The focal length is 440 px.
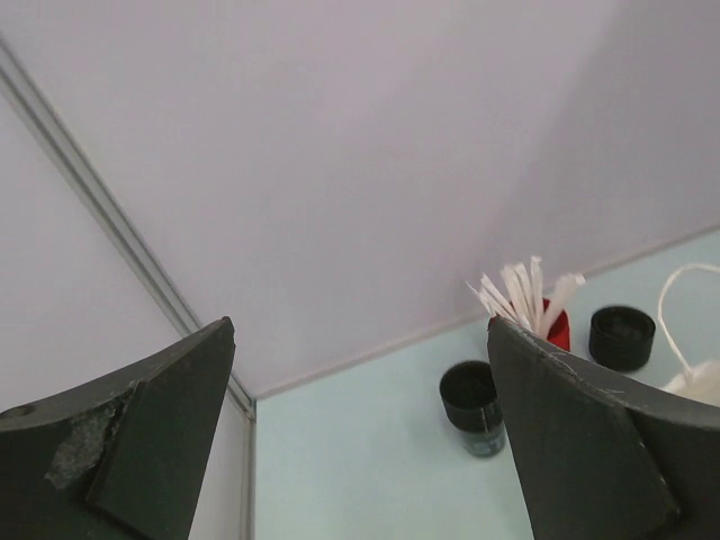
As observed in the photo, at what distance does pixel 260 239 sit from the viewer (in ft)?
2.439

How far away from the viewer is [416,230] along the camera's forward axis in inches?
31.14

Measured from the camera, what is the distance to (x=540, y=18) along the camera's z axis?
2.107ft

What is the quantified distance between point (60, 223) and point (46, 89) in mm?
182

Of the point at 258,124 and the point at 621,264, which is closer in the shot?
the point at 258,124

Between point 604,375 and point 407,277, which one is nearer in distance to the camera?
point 604,375

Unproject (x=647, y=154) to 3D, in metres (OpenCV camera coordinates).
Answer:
(0.521, -0.218, 0.800)

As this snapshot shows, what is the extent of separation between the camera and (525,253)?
2.844ft

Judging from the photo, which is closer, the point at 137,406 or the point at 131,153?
the point at 137,406

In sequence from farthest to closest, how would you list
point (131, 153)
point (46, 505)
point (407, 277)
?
point (407, 277) → point (131, 153) → point (46, 505)

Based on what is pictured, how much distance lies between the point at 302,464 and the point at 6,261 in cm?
52.1

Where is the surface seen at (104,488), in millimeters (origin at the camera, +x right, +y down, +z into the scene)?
(-45, 37, 75)

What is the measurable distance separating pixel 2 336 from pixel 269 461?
48.1 centimetres

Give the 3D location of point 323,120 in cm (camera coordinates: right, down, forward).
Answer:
(-6.1, -23.0, 66.2)

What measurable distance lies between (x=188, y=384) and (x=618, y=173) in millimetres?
896

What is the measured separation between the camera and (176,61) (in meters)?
0.589

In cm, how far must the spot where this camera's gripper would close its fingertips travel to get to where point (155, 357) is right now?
6.6

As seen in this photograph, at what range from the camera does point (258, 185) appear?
0.695 metres

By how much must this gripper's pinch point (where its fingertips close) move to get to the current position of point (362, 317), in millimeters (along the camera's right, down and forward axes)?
(0, 70, 724)

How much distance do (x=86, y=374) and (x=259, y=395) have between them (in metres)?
0.444

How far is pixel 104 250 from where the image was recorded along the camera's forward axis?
2.120 feet

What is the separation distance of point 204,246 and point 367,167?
30.1 cm

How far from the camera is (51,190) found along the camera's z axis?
1.929 feet

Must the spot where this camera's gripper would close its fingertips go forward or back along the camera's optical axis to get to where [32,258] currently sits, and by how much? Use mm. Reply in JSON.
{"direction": "forward", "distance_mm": 343}

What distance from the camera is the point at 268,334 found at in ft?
2.792

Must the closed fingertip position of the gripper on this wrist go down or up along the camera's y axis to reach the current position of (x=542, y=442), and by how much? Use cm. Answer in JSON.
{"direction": "down", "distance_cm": 2.2}

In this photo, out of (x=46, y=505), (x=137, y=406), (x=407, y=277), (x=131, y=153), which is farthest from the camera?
(x=407, y=277)
